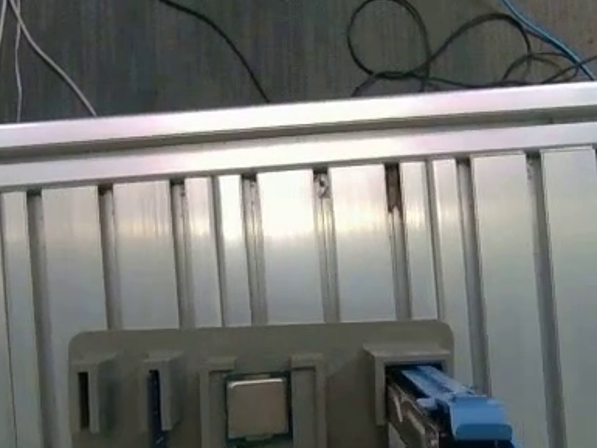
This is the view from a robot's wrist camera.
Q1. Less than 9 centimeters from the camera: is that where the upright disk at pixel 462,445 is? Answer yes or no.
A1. No.

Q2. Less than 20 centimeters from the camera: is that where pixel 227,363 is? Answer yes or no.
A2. No.

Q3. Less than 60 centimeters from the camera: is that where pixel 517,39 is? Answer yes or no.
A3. No.

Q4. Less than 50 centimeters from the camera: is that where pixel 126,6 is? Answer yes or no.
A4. No.

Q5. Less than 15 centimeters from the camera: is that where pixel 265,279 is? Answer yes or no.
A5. No.

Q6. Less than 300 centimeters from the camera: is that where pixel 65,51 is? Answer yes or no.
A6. Yes.

